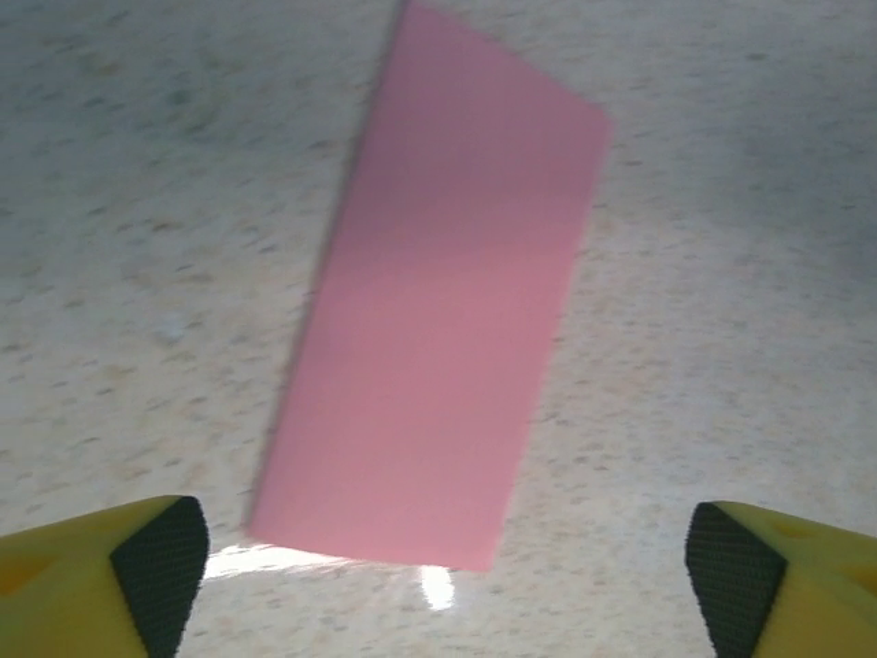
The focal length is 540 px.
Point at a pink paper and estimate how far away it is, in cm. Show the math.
Pixel: (413, 398)
Endpoints: (367, 558), (507, 52)
Size in pixels = sqrt((507 - 367)**2 + (558 - 52)**2) = 525 px
Real size ~ 19.7 cm
Distance from the camera = focal length * real size / size in pixels = 540 * 19.7 / 525 = 20.3 cm
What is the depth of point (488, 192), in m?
0.203
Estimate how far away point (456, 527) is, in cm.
21.0
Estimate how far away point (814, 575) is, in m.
0.064
